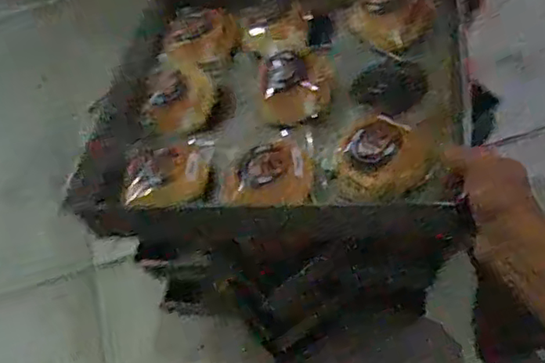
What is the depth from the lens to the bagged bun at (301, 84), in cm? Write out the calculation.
Edges: (292, 51), (292, 126)
True size parallel to the image plane: about 8.9 cm
Apparent size = 126 - 51 = 75 px
Focal length: about 570 px
Depth = focal length * true size / apparent size = 570 * 8.9 / 75 = 67.6 cm
